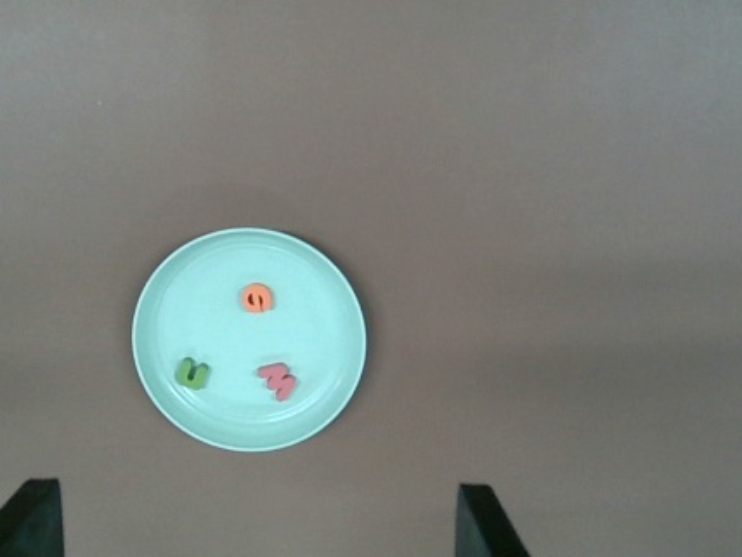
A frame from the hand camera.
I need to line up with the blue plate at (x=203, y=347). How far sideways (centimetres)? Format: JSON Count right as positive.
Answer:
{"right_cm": -7.8}
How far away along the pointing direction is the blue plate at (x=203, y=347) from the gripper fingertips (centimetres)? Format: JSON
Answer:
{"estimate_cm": 42.3}
